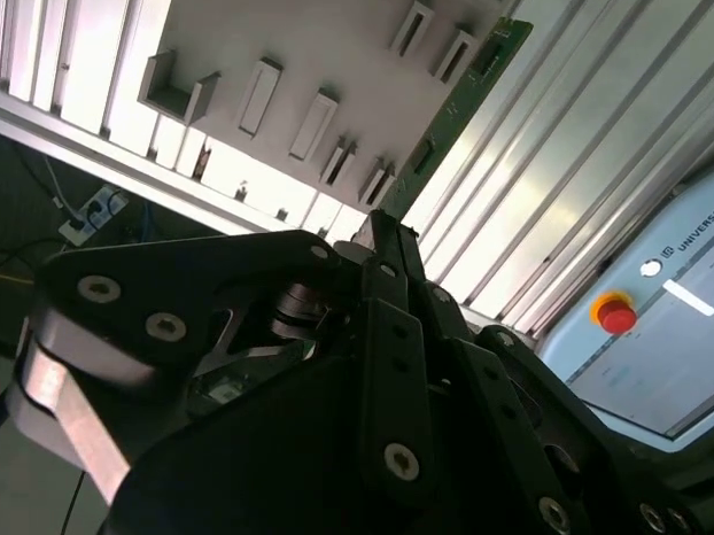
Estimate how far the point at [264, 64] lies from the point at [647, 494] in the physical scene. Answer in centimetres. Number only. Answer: 32.8
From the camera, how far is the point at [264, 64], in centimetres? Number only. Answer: 32.5
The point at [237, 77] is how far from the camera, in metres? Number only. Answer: 0.340
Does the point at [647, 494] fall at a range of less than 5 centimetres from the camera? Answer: No.
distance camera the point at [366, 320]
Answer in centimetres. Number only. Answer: 9.5
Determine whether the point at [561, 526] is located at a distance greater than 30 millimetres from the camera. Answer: Yes.
